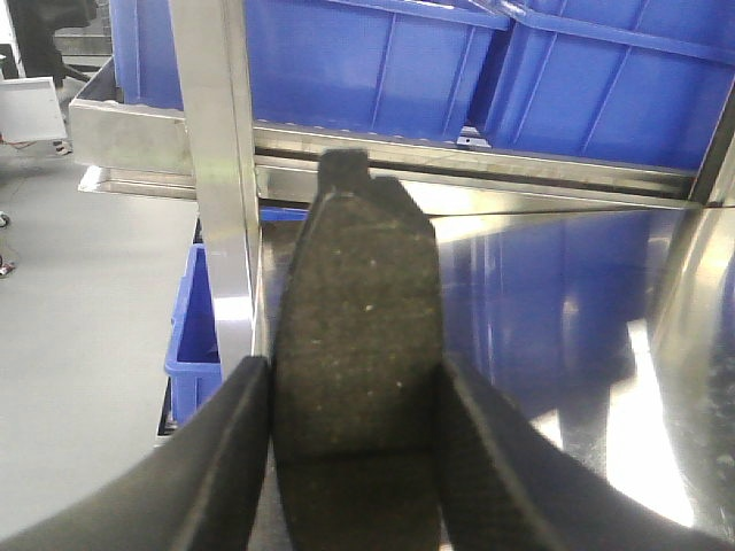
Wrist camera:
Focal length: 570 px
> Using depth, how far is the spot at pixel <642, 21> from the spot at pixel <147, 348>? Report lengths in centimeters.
approximately 140cm
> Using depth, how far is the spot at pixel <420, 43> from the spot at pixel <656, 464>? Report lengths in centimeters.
approximately 52cm
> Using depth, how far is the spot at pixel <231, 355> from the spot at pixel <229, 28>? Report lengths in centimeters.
approximately 40cm
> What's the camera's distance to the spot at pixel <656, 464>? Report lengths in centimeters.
approximately 38cm
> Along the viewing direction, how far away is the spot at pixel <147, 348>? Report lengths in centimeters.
approximately 159cm
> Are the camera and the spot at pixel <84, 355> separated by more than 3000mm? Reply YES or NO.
NO
